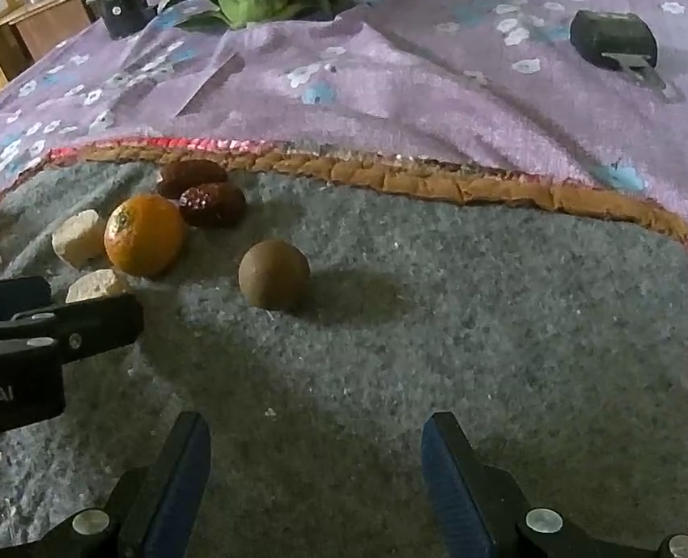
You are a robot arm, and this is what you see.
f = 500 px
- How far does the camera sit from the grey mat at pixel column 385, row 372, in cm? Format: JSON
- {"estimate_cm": 14.8}
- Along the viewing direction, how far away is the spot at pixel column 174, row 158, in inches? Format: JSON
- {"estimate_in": 9.5}
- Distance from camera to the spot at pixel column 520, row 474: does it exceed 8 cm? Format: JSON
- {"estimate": true}
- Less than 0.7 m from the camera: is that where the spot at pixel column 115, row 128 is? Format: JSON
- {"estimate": true}
